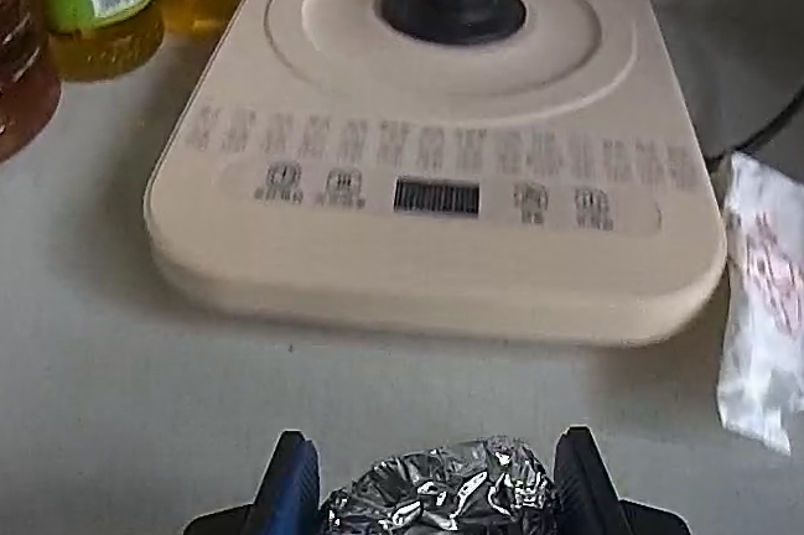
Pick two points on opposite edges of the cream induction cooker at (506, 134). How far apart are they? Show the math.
Actual size ≈ 16.6 cm
Endpoints: (185, 111), (698, 149)
Apparent size = √((698 − 185)² + (149 − 111)²) = 514 px
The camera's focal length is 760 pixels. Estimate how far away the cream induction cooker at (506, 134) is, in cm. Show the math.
Depth = focal length × actual size ÷ apparent size = 760 × 16.6 ÷ 514 = 24.5 cm
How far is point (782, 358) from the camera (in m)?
0.197
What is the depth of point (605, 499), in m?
0.096
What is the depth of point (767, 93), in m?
0.313
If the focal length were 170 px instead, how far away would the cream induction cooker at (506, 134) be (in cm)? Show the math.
Depth = focal length × actual size ÷ apparent size = 170 × 16.6 ÷ 514 = 5.5 cm
